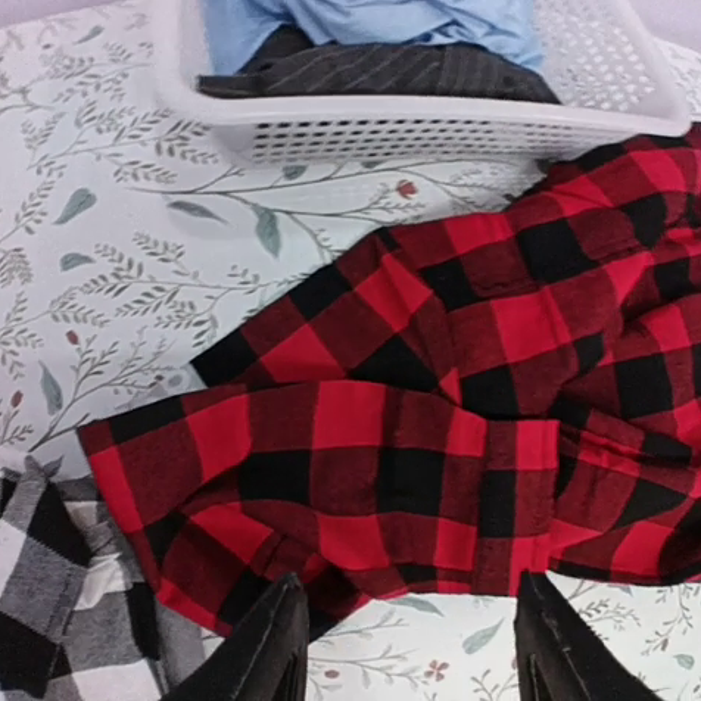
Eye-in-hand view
Comparing the flannel @ (x=554, y=383) and the white plastic basket @ (x=607, y=68), the object at the greater distance from the gripper's fingertips is the white plastic basket.
Of the light blue cloth @ (x=495, y=22) and the dark striped cloth @ (x=289, y=67), the object with the smaller distance to the gripper's fingertips is the dark striped cloth.
